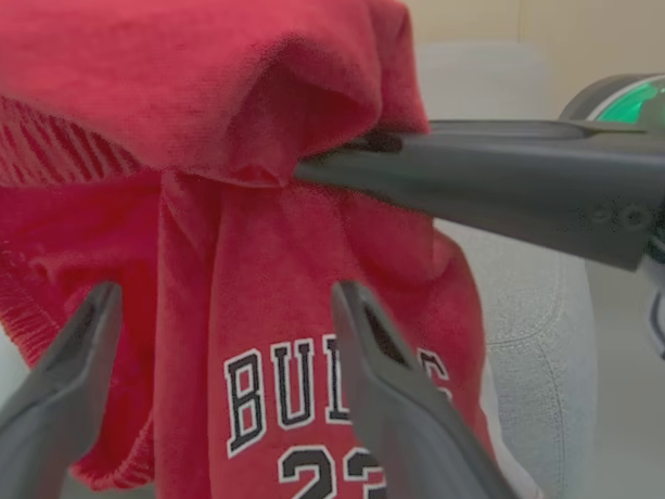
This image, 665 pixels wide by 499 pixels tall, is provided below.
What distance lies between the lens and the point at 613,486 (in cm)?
64.6

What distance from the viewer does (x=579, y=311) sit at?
469 mm

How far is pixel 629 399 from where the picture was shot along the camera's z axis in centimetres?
73.7

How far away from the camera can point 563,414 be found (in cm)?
42.3
